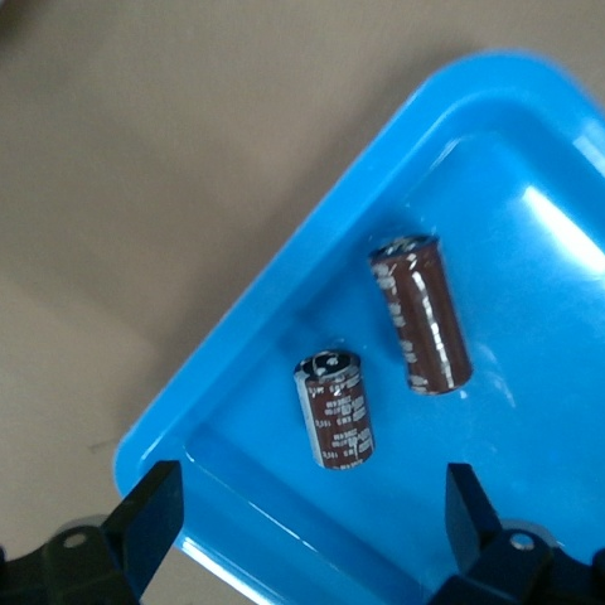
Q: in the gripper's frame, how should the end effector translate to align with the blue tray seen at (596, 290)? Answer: Jog 4.6 in to the right and 2.6 in up.
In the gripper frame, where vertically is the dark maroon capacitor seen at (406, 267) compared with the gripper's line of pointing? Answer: Looks like 3.0 in up.
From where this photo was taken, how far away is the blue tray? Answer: Close to 8.2 in.
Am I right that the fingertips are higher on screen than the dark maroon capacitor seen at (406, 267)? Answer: No.
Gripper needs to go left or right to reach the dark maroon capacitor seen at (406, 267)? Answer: Right!
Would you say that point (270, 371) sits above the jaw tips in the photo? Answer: Yes.
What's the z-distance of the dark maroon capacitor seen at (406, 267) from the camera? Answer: Roughly 7.0 in.
